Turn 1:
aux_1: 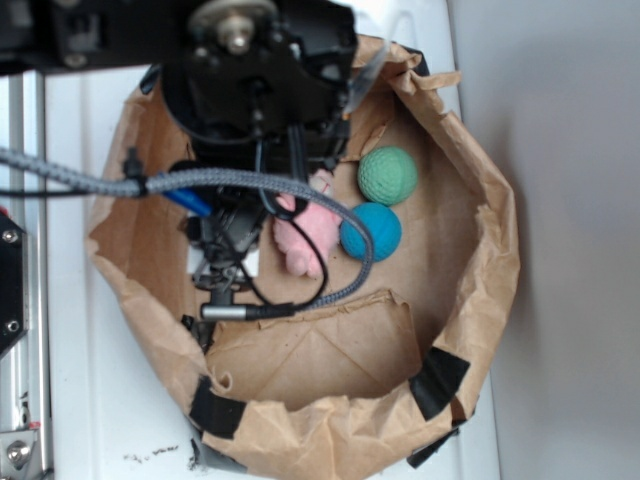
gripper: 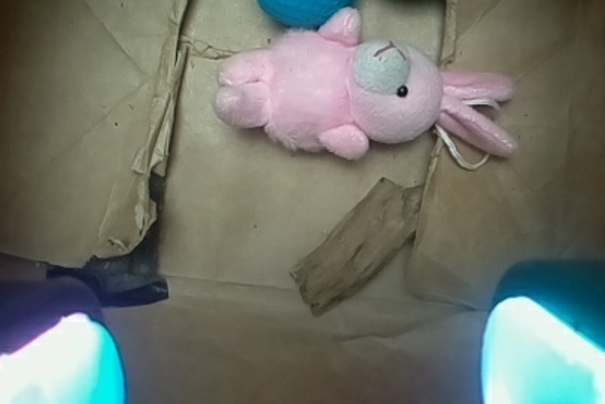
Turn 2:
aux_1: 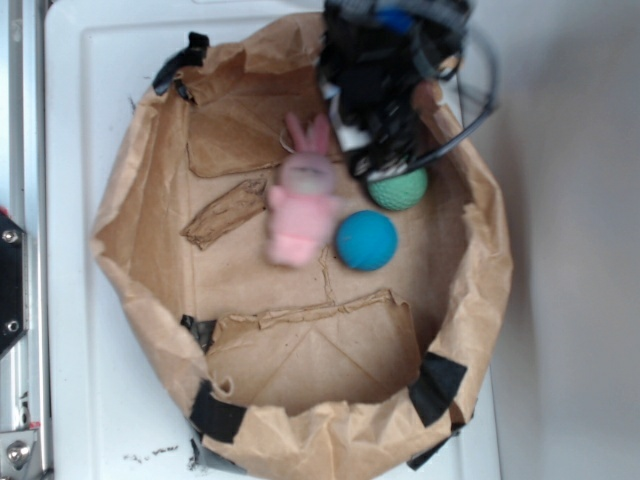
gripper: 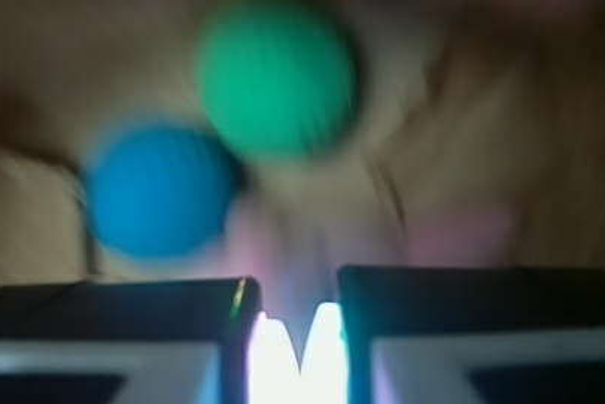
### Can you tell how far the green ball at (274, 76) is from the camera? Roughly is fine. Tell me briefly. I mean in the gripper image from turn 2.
The depth of the green ball at (274, 76) is 4 inches.

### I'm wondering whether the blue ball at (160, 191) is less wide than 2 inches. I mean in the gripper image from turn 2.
yes

